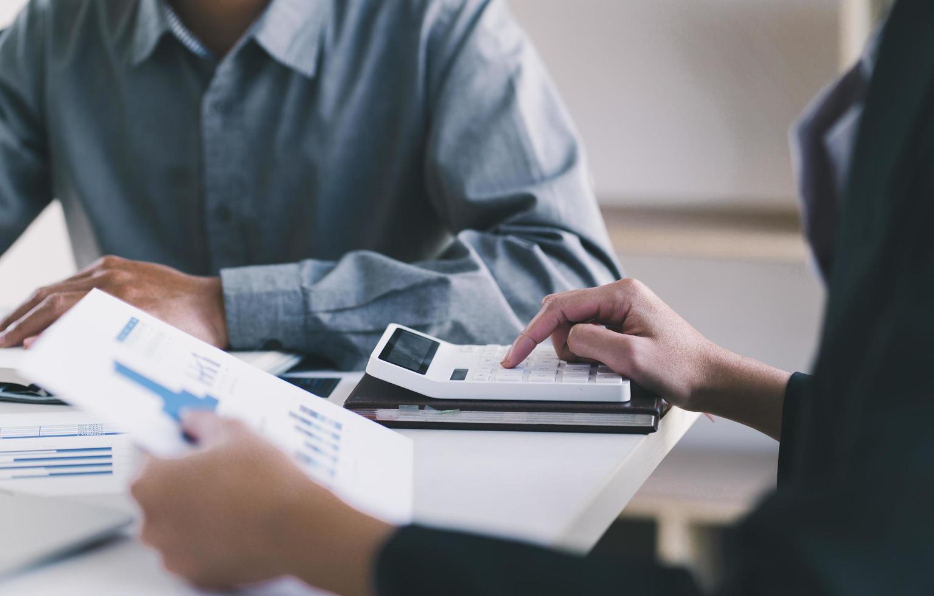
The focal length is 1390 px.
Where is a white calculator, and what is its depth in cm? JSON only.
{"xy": [488, 373], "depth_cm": 106.1}
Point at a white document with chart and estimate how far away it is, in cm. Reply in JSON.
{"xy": [210, 377], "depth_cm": 90.7}
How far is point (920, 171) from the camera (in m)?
0.664
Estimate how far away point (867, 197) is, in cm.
69.7
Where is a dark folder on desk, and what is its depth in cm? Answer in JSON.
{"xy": [501, 414], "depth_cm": 102.8}
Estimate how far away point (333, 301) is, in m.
1.260
